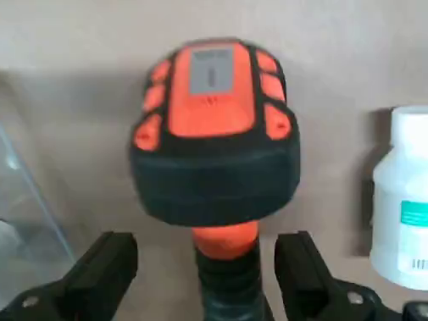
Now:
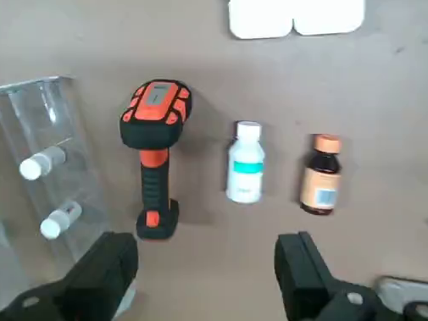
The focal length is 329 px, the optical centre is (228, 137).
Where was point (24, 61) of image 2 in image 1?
out of view
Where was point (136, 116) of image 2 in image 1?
[176, 129]
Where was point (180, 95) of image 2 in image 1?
[263, 65]
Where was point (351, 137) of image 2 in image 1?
out of view
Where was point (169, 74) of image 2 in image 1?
[218, 31]
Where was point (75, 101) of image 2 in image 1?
[20, 119]
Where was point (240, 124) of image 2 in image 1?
[400, 115]
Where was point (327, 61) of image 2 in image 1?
out of view
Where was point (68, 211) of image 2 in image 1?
out of view
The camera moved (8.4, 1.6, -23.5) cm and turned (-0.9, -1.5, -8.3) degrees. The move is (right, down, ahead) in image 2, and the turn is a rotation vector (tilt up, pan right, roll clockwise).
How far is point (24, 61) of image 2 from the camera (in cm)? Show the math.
Same point in image 1: out of view, so can't triangulate
Depth ≈ 43.4 cm
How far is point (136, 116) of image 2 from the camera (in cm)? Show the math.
Same point in image 1: (176, 129)
Lens distortion: small
With the camera's turn undone = (176, 129) rotated by (0.9, 1.5, 8.3) degrees = (187, 117)
Disparity in x = 187 - 136 = 51 px
Pixels from centre = 187 - 228 = -41 px
Depth = (focal length · move right - pixels from centre · move ahead) / disparity = (329 · 8.4 - (-41) · (-23.5)) / 51 = (2763.6 - 963.5) / 51 = 1800.1 / 51 = 35.3 cm
